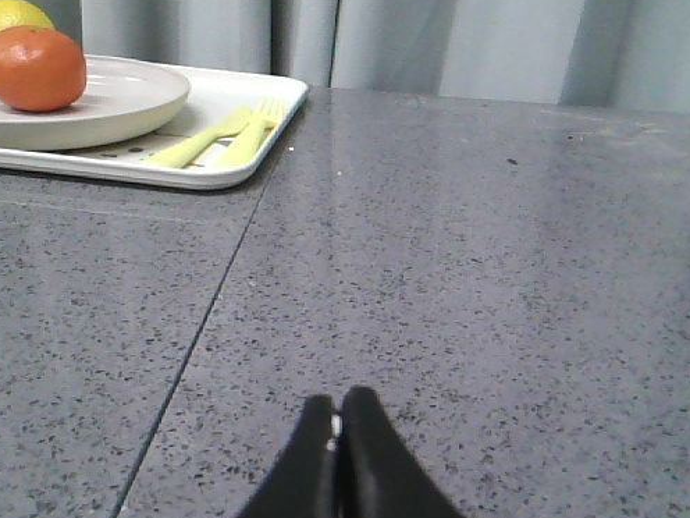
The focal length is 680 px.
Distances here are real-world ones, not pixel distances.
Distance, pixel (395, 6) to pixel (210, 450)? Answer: approx. 54.1cm
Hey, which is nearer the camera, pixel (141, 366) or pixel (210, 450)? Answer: pixel (210, 450)
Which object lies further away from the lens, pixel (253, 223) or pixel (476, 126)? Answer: pixel (476, 126)
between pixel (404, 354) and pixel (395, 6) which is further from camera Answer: pixel (395, 6)
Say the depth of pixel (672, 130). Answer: approx. 62.4cm
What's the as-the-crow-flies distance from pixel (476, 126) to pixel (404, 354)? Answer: approx. 36.4cm
